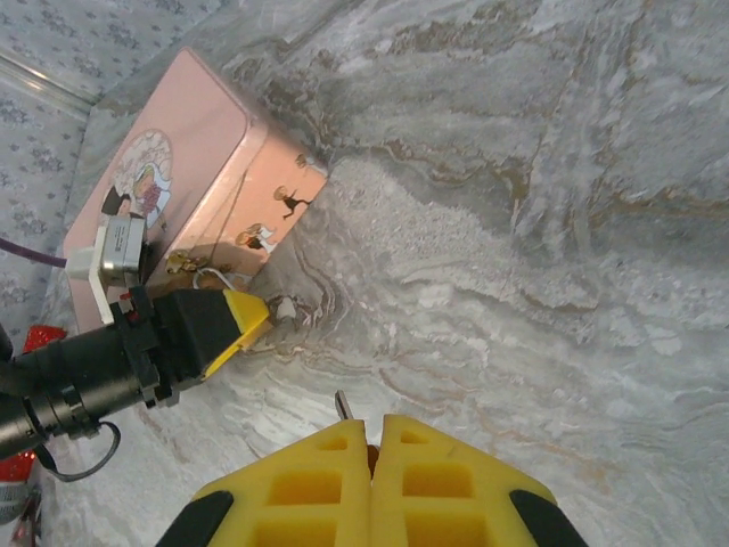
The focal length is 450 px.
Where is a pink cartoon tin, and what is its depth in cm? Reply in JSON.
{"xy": [219, 182], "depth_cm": 30.2}
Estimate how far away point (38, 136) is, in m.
0.743
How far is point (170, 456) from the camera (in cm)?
40.1
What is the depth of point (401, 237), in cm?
31.3
